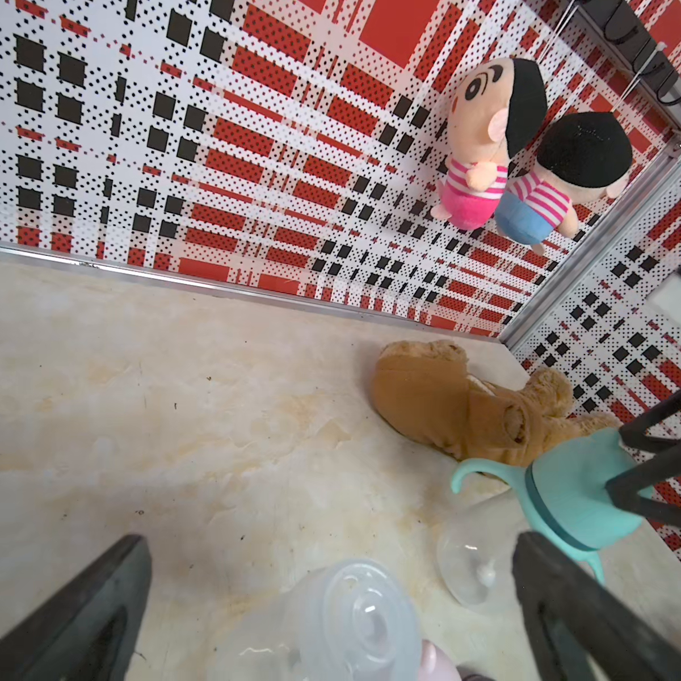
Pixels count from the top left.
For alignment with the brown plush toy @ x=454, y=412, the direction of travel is right.
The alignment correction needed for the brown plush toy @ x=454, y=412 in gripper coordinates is 139 mm to the right and 173 mm down.
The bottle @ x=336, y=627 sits 77 mm from the gripper's fingertips.
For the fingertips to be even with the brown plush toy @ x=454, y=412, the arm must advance 280 mm.
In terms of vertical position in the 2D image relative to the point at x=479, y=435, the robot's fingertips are further down.
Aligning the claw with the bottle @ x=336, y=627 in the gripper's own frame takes 3 mm to the right and 74 mm down.
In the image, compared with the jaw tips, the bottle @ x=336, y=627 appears lower.
